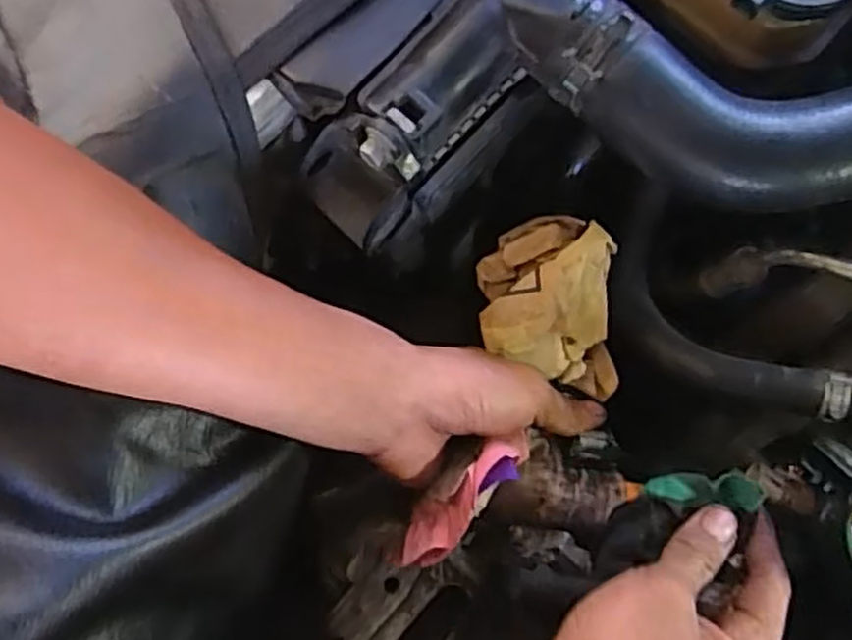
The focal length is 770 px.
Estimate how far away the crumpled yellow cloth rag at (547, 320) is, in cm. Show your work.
Endpoints: (592, 220), (592, 399)
Actual size ≈ 9.8 cm
Apparent size = 399 - 220 = 179 px
Depth = focal length · actual size / apparent size = 770 · 9.8 / 179 = 42.2 cm
